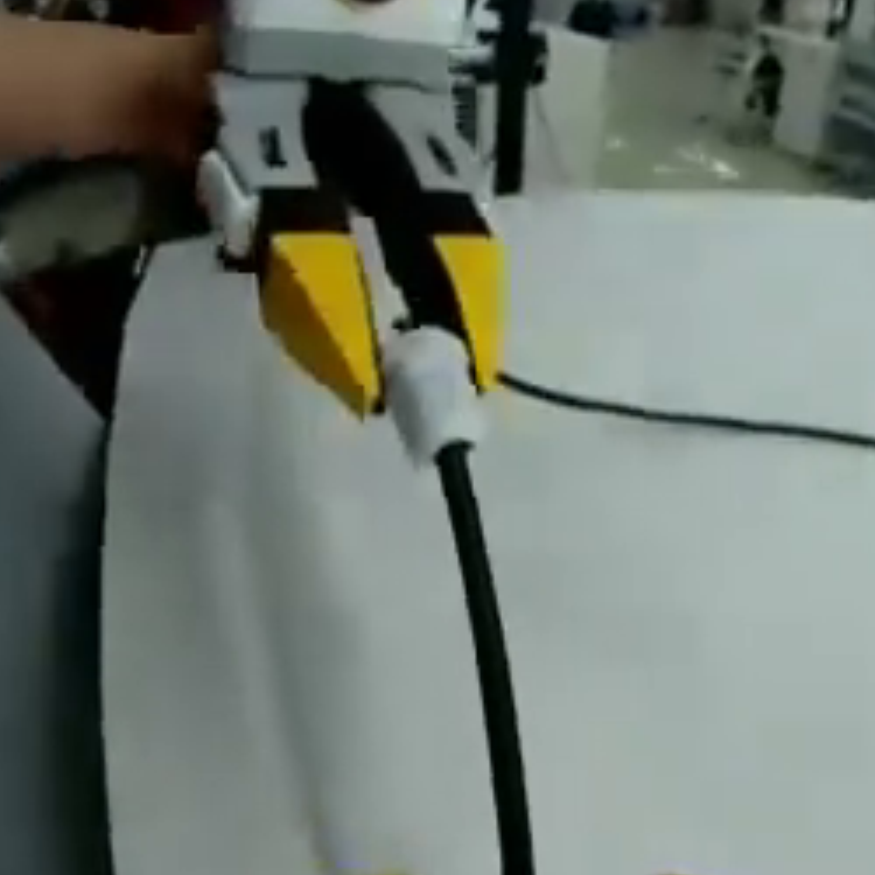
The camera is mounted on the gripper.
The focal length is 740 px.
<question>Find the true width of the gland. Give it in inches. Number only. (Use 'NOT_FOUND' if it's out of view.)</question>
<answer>0.8</answer>
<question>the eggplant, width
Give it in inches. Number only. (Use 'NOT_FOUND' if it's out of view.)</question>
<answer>NOT_FOUND</answer>
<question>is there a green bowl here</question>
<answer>No.</answer>
